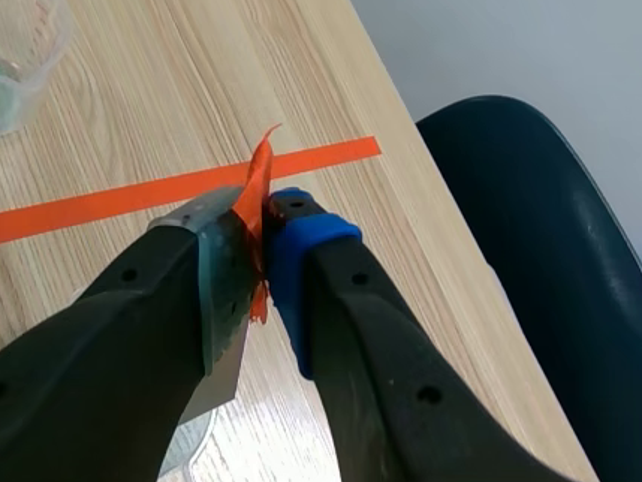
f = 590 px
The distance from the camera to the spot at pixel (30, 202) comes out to 376 millimetres.
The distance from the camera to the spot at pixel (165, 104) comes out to 456 millimetres.
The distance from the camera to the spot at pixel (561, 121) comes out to 1263 millimetres.
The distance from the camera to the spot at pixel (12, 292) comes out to 354 millimetres.
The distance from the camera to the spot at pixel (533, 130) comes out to 596 millimetres.
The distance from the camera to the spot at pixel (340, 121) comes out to 548 millimetres.
